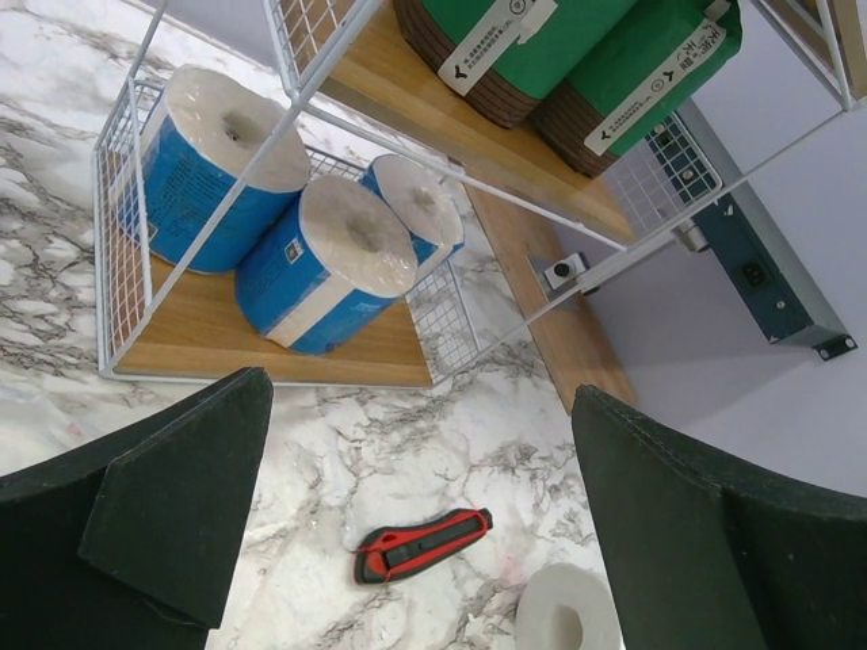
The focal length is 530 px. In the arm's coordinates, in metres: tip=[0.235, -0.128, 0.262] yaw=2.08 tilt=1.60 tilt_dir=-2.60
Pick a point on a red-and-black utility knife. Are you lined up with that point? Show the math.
Red-and-black utility knife: at (393, 554)
Going straight down, the gripper lands at: (122, 596)
Gap right in the picture ≈ 0.170 m
Gap up in the picture ≈ 0.059 m
Picture right, in the arm's axes = (cos(yaw), sin(yaw)) = (cos(2.08), sin(2.08)) = (-0.487, 0.873)
Picture up, in the arm's axes = (-sin(yaw), cos(yaw)) = (-0.873, -0.487)
Move = gap right · picture right + gap up · picture up = 0.170 · (-0.487, 0.873) + 0.059 · (-0.873, -0.487) = (-0.134, 0.120) m
New position = tip + move = (0.235, -0.128) + (-0.134, 0.120) = (0.101, -0.008) m
Length of the move = √((-0.134)² + 0.120²) = 0.180 m
Lined up (within 0.02 m)? 0.180 ≥ 0.02, so no
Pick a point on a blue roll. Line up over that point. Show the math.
Blue roll: at (413, 192)
Going straight down, the gripper lands at: (122, 596)
Gap right in the picture ≈ 0.091 m
Gap up in the picture ≈ 0.341 m
Picture right, in the arm's axes = (cos(yaw), sin(yaw)) = (cos(2.08), sin(2.08)) = (-0.487, 0.873)
Picture up, in the arm's axes = (-sin(yaw), cos(yaw)) = (-0.873, -0.487)
Move = gap right · picture right + gap up · picture up = 0.091 · (-0.487, 0.873) + 0.341 · (-0.873, -0.487) = (-0.342, -0.087) m
New position = tip + move = (0.235, -0.128) + (-0.342, -0.087) = (-0.107, -0.215) m
Length of the move = √((-0.342)² + (-0.087)²) = 0.353 m
Lined up to begin with (within 0.02 m)? 0.353 ≥ 0.02, so no
